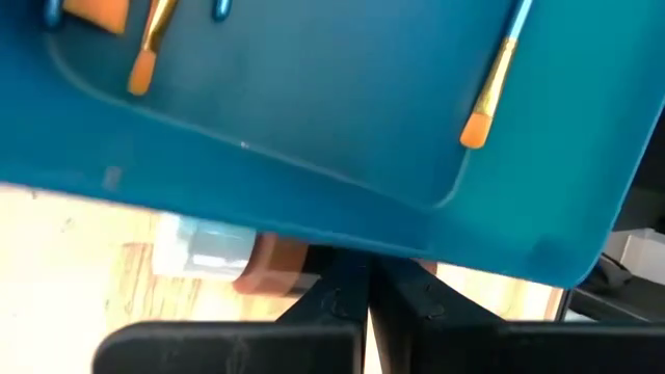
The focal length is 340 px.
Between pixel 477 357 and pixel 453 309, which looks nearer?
pixel 477 357

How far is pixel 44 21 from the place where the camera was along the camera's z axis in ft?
0.244

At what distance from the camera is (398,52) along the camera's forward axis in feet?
0.399

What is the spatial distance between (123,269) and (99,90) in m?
0.051

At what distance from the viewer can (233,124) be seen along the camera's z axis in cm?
9.9

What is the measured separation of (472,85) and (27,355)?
0.581 feet

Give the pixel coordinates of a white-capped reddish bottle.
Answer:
[244, 258]

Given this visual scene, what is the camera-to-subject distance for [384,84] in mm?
122

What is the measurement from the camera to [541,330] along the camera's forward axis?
0.114 feet

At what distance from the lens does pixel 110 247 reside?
0.096 meters

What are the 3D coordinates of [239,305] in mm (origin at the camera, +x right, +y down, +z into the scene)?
(-35, 42, 122)

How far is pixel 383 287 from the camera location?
79mm

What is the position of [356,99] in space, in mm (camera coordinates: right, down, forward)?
(8, -32, 117)

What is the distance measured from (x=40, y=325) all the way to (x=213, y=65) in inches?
3.41

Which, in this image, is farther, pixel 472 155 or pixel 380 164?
pixel 472 155

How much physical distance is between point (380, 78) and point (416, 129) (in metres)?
0.026

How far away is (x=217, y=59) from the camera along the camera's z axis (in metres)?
0.093
